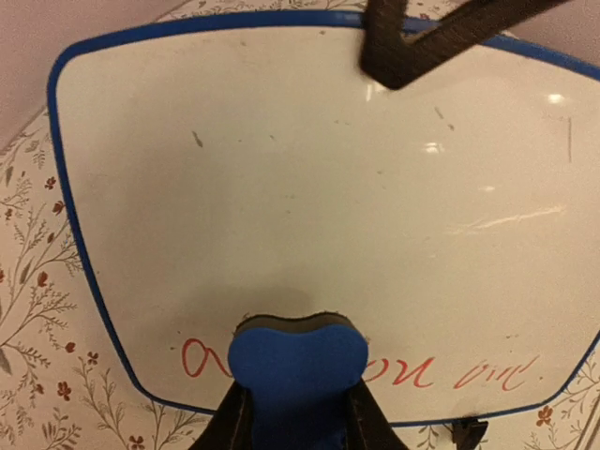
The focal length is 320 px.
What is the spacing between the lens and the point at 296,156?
105 mm

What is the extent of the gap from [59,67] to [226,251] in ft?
0.346

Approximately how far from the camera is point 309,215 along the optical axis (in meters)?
0.114

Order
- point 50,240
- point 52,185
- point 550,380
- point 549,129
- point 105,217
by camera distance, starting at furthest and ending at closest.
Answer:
point 52,185, point 50,240, point 550,380, point 105,217, point 549,129

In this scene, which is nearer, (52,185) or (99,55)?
(99,55)

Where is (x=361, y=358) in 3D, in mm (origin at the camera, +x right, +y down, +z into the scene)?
(17, 36, 78)

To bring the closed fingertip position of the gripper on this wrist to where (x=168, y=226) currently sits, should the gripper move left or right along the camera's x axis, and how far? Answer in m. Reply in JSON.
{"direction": "left", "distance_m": 0.052}

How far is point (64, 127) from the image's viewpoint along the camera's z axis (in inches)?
4.17

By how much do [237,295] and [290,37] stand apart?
101 mm

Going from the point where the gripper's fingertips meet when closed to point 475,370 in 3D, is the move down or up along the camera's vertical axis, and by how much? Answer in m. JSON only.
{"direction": "down", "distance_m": 0.029}

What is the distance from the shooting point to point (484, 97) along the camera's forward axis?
8.9 cm

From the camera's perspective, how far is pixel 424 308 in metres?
0.126

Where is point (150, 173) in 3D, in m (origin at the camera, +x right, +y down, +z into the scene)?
(-0.056, -0.018, 0.112)

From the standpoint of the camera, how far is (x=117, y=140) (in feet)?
0.352

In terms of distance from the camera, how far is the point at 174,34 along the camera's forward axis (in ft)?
0.295

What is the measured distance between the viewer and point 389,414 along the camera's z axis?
16.1cm

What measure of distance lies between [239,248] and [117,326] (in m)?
0.094

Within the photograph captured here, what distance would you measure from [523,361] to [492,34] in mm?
165

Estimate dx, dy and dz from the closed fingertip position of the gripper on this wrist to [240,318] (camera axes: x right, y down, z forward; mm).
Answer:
(-26, -8, 43)

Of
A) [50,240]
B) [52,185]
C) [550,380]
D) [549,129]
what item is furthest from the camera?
[52,185]

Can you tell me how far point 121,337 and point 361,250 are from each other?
0.456 feet

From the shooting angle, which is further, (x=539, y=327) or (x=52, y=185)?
(x=52, y=185)

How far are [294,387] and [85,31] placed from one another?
50.7 cm

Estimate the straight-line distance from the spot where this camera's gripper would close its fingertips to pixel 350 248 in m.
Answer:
0.052

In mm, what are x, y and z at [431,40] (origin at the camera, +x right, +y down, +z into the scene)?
(39, -52, 77)

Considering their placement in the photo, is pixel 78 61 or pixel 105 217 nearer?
pixel 78 61

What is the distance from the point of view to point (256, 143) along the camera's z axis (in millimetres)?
104
